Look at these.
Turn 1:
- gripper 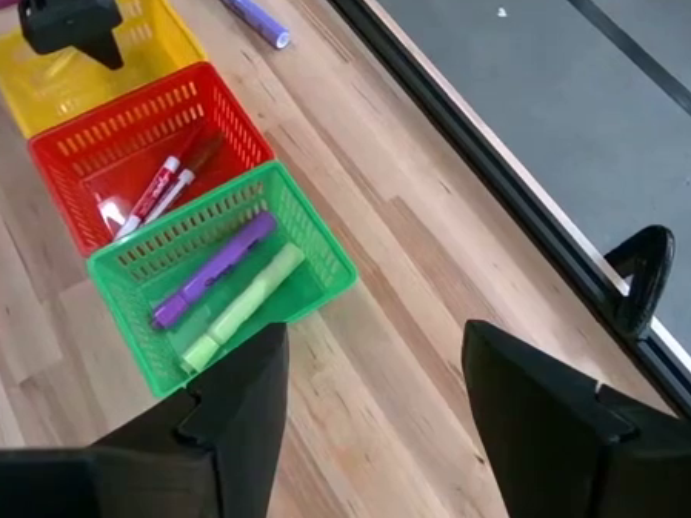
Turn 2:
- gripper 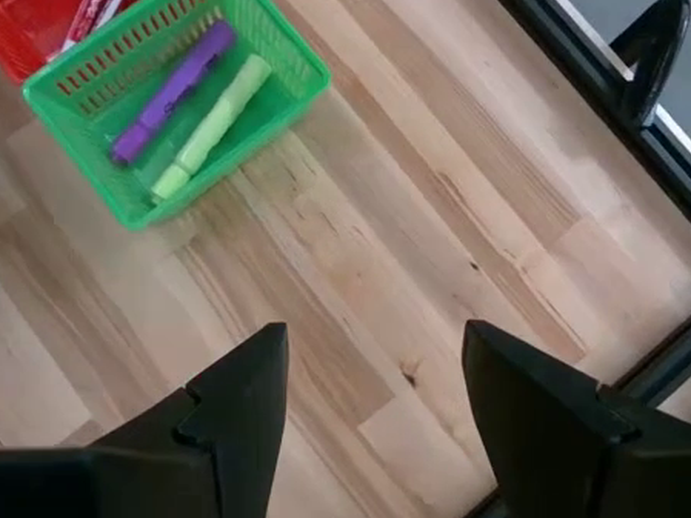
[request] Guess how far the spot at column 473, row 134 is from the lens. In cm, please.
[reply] 35.8 cm
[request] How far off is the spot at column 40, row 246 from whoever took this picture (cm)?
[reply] 33.1 cm
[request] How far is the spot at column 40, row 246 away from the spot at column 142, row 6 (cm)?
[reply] 17.1 cm
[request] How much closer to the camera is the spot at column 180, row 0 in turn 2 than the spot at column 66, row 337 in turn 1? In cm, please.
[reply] 5.6 cm
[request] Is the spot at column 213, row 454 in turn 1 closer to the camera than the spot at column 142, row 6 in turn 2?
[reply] yes
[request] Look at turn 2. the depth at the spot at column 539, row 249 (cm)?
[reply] 35.1 cm
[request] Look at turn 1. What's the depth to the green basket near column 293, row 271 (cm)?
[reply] 39.2 cm
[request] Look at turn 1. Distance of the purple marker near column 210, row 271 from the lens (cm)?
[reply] 37.2 cm
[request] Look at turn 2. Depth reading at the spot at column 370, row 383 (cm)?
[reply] 33.4 cm
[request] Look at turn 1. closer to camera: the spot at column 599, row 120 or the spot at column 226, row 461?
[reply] the spot at column 226, row 461
